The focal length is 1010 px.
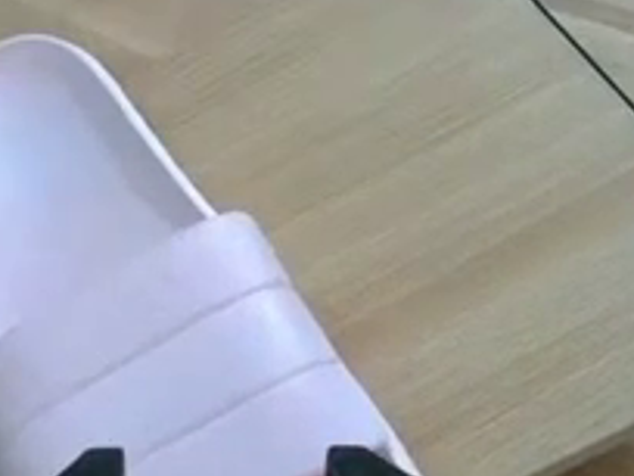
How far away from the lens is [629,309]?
0.986 ft

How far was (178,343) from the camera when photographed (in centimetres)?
24.6

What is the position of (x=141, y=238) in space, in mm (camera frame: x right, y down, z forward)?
(-54, 0, 303)

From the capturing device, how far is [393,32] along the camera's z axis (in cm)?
36.8

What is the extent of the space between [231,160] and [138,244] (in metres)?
0.06

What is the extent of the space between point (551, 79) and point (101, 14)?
0.700 feet

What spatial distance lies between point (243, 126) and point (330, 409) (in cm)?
14.0

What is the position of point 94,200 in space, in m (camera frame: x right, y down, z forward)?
(-0.071, -0.012, 0.313)

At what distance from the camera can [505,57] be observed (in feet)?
1.16

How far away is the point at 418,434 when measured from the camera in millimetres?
291

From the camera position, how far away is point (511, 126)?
13.38 inches

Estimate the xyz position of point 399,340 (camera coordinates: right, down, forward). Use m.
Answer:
(0.023, 0.031, 0.307)

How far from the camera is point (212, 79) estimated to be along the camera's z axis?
1.214 feet

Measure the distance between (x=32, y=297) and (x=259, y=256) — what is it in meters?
0.08

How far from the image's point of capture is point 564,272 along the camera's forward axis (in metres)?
0.31

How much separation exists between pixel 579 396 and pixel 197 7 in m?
0.25

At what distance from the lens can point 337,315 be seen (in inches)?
12.39
